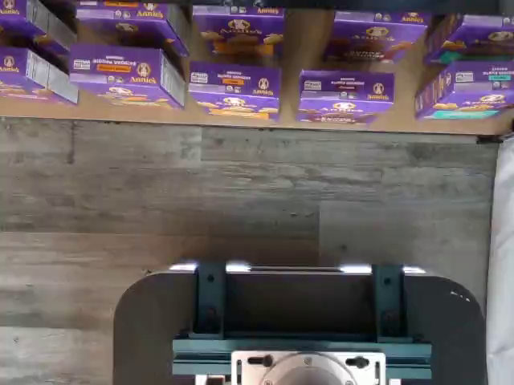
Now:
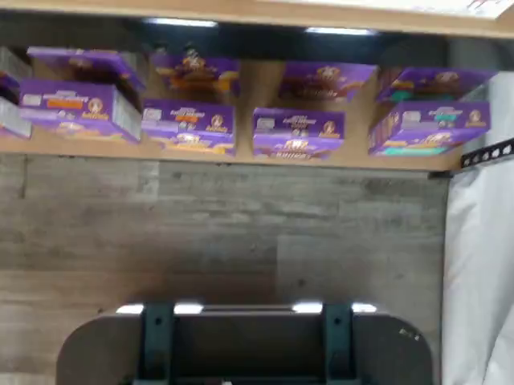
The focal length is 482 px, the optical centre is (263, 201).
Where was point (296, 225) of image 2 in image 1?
[339, 191]
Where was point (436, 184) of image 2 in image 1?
[485, 149]
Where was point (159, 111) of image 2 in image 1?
[205, 75]
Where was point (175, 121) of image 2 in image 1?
[222, 84]
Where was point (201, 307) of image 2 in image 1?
[250, 267]
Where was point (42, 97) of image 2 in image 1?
[91, 61]
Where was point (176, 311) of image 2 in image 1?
[228, 269]
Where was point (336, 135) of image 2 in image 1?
[385, 98]
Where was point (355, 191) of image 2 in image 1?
[400, 156]
